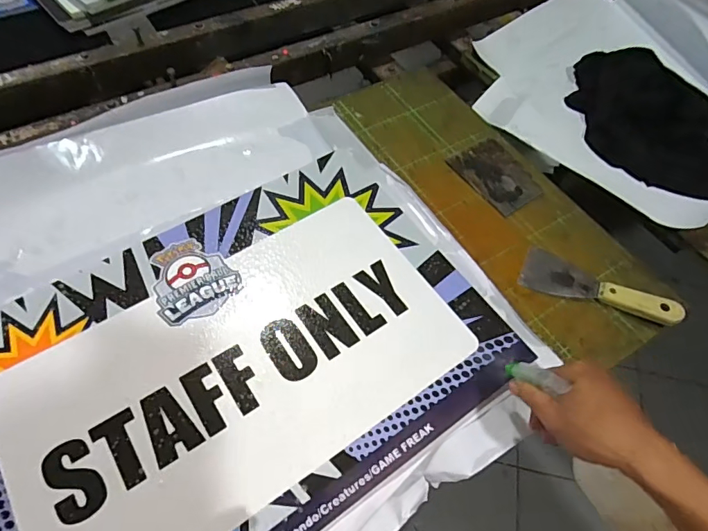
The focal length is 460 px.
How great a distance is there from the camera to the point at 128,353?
0.533 meters

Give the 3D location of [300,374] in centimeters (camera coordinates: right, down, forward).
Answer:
(-6.2, 12.6, 53.4)

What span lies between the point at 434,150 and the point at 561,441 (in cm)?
49.2

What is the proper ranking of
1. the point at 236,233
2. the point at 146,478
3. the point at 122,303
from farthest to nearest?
the point at 236,233, the point at 122,303, the point at 146,478

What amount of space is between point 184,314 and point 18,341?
0.186m

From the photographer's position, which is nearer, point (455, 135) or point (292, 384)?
point (292, 384)

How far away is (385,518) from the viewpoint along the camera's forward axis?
46.9 cm

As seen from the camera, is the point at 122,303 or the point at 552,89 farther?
the point at 552,89

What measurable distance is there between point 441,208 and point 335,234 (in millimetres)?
172

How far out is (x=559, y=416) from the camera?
0.410 metres

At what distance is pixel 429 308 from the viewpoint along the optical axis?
0.586 metres

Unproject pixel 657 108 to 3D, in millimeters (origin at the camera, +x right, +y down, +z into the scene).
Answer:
(539, -279, 822)

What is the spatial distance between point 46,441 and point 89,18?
72.8cm

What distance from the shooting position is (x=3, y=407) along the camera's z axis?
492mm

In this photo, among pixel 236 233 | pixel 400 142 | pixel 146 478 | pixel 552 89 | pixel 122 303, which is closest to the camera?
pixel 146 478

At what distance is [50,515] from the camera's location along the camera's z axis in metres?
0.442

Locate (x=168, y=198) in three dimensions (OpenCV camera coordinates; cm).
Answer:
(-27.5, -9.9, 68.6)

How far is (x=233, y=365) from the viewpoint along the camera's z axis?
0.535 m

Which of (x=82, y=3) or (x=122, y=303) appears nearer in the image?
(x=122, y=303)

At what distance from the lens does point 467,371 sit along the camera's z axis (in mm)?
545

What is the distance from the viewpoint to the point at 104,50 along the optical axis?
2.557 feet

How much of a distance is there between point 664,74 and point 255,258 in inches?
31.53

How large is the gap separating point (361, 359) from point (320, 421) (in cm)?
8.6
